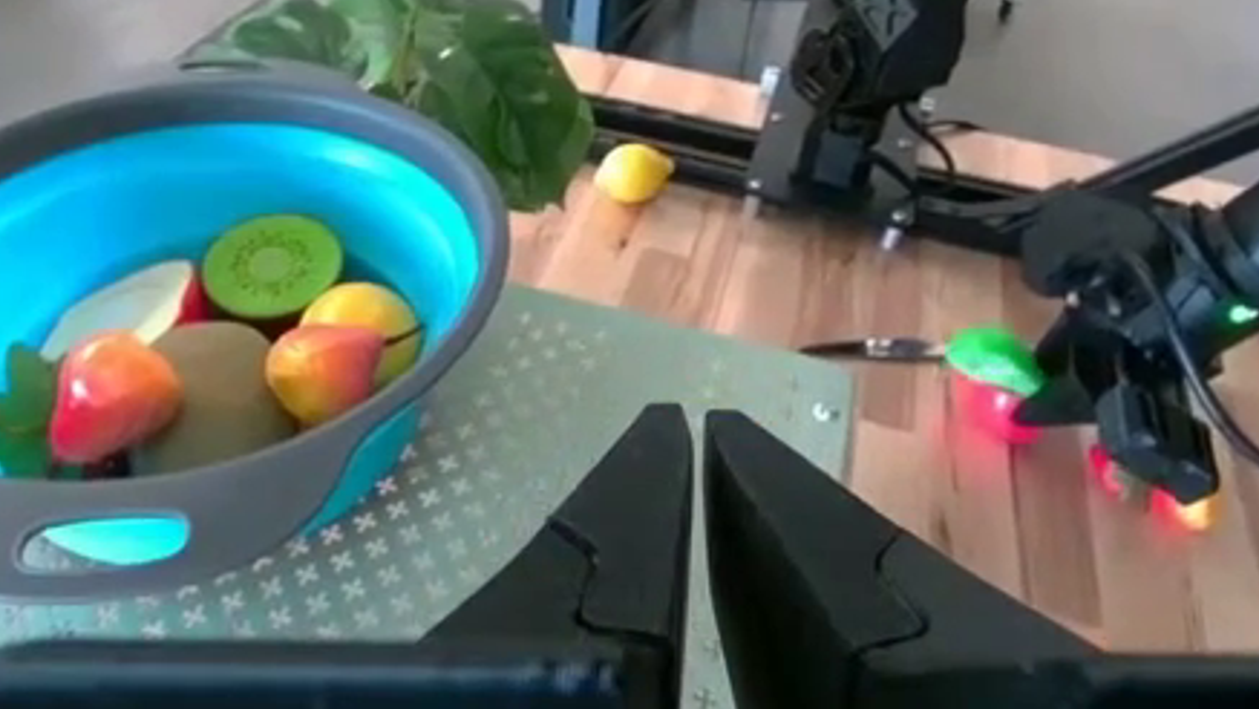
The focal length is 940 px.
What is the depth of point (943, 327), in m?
0.632
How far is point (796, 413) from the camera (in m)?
0.356
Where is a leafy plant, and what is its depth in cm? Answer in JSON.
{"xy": [442, 47], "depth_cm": 42.4}
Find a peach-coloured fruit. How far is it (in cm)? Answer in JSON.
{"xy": [116, 381], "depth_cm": 24.4}
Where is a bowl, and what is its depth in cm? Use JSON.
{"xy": [102, 188], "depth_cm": 34.1}
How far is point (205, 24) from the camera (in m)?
2.745
